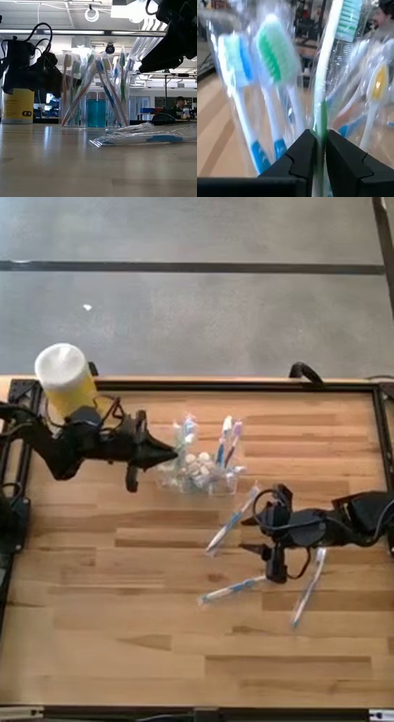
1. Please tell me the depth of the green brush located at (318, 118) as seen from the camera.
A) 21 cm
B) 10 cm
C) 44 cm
B) 10 cm
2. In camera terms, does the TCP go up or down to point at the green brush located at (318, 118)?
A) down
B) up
B) up
